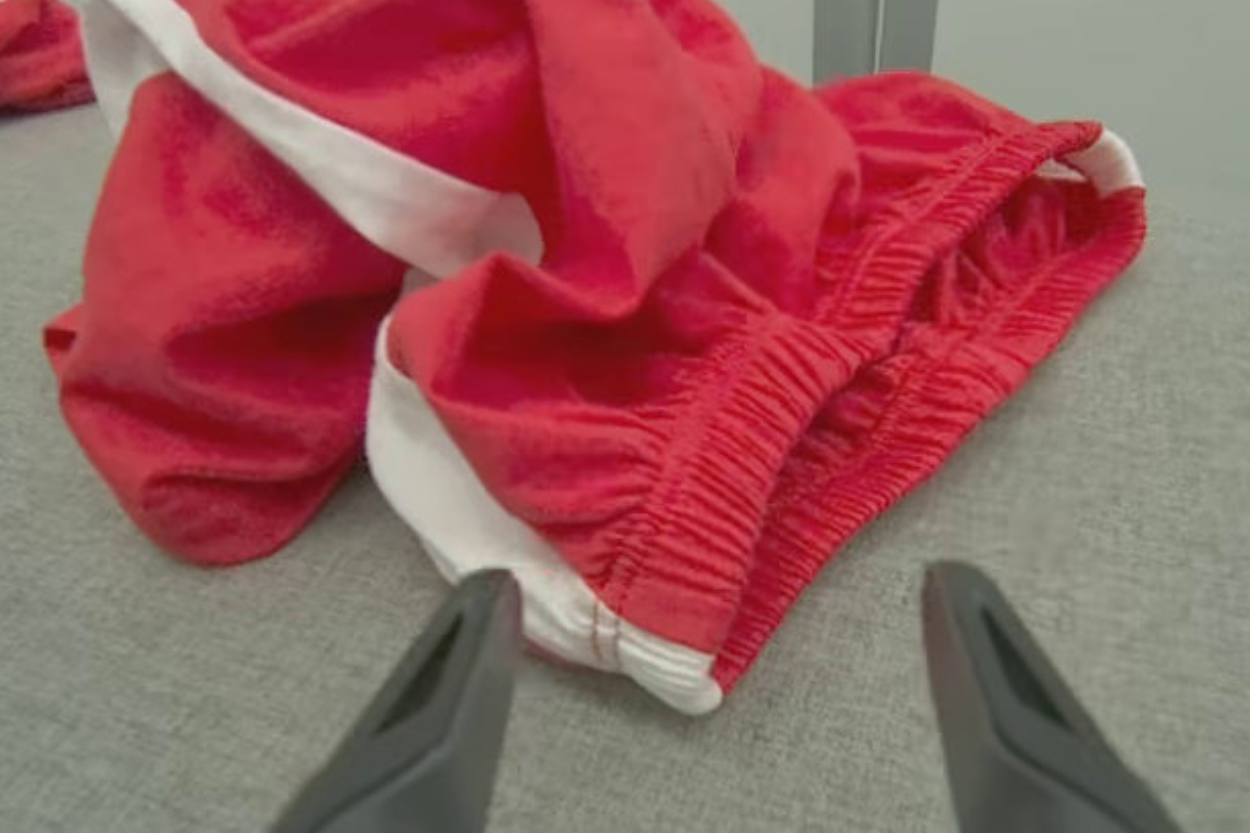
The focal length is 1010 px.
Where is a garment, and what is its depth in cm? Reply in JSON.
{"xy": [641, 277], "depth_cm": 14.8}
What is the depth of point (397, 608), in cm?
17.5
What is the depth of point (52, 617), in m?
0.180
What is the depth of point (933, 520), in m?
0.183
